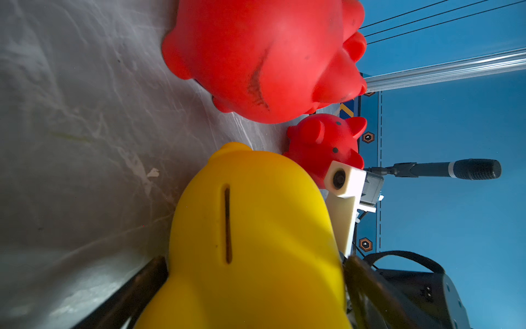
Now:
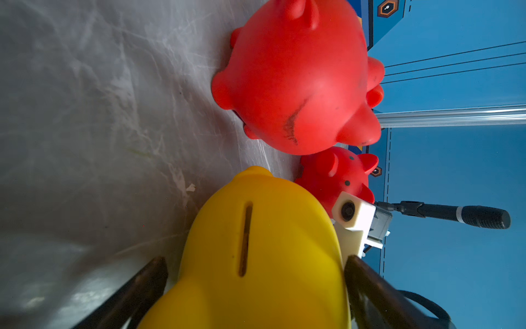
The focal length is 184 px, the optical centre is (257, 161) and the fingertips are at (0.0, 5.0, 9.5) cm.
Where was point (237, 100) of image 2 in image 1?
[193, 64]
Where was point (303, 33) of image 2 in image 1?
out of view
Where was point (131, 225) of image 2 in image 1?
[77, 222]
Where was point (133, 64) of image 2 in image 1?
[40, 24]
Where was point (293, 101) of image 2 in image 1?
[252, 53]
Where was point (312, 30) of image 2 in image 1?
out of view
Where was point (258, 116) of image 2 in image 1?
[217, 80]
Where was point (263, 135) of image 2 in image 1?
[229, 103]
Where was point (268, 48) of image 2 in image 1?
out of view
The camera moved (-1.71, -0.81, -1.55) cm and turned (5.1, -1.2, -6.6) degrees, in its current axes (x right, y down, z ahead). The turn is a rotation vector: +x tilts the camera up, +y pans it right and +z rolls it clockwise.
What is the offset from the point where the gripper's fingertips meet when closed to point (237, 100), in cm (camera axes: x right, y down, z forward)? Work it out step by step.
Same point in image 1: (193, 64)
Lens distortion: small
Without the rotation = (193, 64) rotated by (-5.1, 1.2, 6.6) degrees = (210, 78)
Disparity in x = 210 - 237 = -27 px
Pixels from centre = 210 - 257 = -47 px
Depth = (focal length * move right - pixels from centre * move ahead) / disparity = (184 * (-1.71) - (-47) * (-1.55)) / (-27) = (-314.64 - 72.85) / (-27) = -387.49 / (-27) = 14.4 cm
Right of the camera ~ -1.6 cm
Down from the camera ~ -4.5 cm
Offset = (right, down, depth) - fingertips = (-1.6, -4.5, 14.4) - (0.0, 5.0, 9.5) = (-1.6, -9.5, 4.9) cm
Is that point where the fingertips would close? no
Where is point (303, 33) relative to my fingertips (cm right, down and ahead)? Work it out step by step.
Same point in image 1: out of view, so can't triangulate
Depth ~ 10.2 cm
Right of the camera ~ 2.6 cm
Down from the camera ~ -6.7 cm
Offset = (right, down, depth) - fingertips = (2.6, -6.7, 10.2) - (0.0, 5.0, 9.5) = (2.6, -11.7, 0.7) cm
Is that point where the fingertips would close? no
